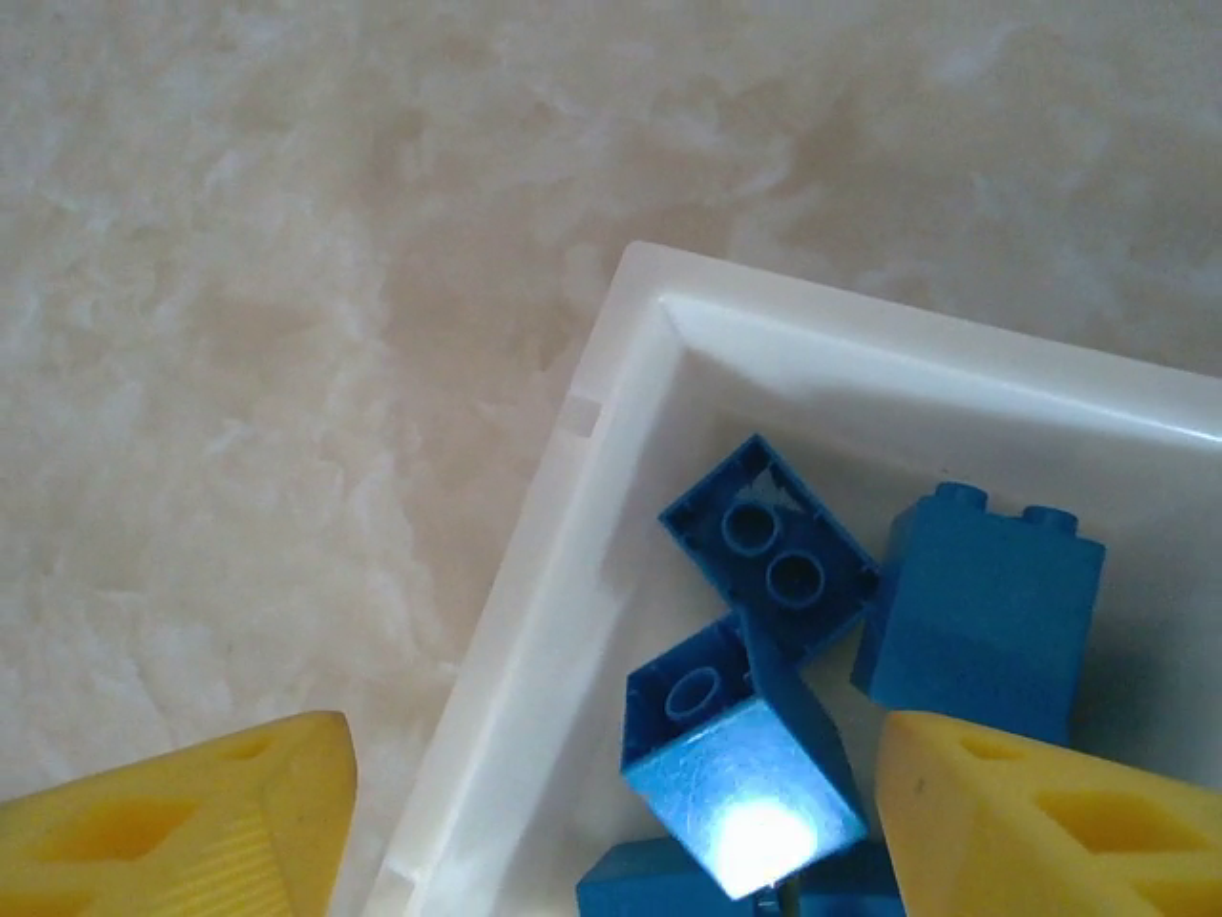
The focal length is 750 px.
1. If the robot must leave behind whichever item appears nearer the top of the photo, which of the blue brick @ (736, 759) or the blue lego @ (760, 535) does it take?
The blue brick
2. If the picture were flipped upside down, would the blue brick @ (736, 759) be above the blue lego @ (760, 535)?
Yes
